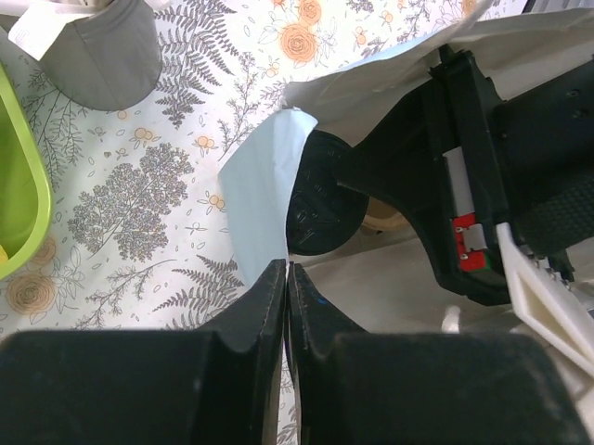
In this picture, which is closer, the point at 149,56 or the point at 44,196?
the point at 44,196

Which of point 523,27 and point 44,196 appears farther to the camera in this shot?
point 44,196

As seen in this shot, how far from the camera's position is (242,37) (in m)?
0.382

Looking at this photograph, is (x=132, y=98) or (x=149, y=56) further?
(x=132, y=98)

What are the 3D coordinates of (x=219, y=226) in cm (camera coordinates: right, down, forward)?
(-7.2, 0.1, 37.5)

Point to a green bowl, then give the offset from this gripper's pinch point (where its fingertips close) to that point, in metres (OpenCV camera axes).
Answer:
(19, 195), offset (-0.242, -0.046, 0.174)

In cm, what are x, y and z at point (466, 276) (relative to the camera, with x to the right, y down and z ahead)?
(6.3, 1.8, 12.9)

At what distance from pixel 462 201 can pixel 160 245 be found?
0.297 m

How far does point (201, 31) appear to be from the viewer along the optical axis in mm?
371

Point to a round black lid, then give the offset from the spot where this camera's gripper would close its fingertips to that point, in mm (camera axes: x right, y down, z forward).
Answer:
(320, 202), offset (23, -34, 101)

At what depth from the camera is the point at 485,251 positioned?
0.122 meters

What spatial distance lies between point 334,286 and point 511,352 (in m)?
0.363

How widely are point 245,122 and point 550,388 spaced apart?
1.244ft

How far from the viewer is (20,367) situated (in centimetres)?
3.2

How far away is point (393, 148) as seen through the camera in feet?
0.621

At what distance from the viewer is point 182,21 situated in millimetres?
366

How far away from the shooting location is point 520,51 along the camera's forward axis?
0.557 feet

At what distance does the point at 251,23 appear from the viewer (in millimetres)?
385

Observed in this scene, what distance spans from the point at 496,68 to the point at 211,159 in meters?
0.268
